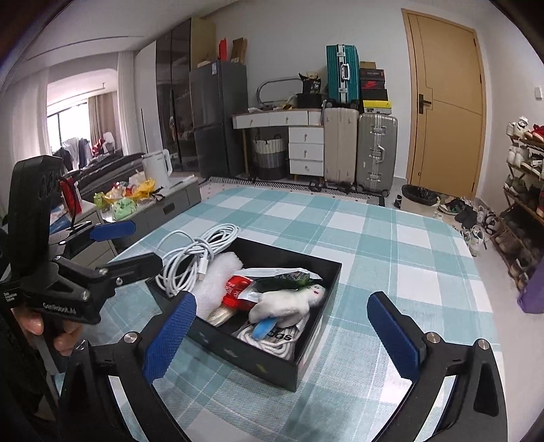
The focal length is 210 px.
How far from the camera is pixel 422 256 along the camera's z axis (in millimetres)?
333

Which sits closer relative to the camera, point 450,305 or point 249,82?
point 450,305

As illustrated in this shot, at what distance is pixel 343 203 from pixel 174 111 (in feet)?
10.316

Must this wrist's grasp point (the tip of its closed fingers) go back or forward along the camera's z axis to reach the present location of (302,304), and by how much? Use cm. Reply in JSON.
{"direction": "forward", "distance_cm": 5.1}

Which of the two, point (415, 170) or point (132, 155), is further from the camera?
point (415, 170)

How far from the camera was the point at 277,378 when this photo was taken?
0.507 ft

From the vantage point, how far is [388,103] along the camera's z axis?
145.9cm

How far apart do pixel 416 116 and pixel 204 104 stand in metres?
2.430

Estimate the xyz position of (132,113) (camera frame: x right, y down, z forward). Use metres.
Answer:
(-2.640, -2.172, 2.507)

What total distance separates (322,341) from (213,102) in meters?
2.584

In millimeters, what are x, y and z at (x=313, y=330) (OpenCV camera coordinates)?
(25, 75, 150)

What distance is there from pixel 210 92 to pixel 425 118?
8.007 ft

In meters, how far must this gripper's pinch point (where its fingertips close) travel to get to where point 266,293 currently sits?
0.051

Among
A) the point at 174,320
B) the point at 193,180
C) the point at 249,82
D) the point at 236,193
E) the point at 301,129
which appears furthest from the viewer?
the point at 249,82

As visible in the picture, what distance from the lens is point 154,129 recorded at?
2.655m

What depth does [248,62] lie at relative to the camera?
6.300 feet

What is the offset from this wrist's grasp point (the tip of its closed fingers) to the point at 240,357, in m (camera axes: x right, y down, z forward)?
(-0.038, 0.074, 0.033)

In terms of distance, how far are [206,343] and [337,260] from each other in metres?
0.241

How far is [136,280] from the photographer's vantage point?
0.120 metres

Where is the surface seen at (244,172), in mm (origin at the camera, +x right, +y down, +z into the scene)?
(-462, -786, 2501)

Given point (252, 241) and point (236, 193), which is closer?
point (252, 241)

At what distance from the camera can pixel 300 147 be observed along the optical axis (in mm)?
1928

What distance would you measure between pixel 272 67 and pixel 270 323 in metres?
2.660

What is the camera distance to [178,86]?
7.117 feet

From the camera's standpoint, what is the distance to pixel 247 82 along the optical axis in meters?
2.083

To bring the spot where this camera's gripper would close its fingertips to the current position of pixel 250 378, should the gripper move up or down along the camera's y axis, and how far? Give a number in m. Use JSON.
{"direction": "down", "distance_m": 0.110}

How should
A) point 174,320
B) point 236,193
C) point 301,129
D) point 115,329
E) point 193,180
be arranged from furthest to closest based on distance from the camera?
point 301,129, point 193,180, point 236,193, point 115,329, point 174,320
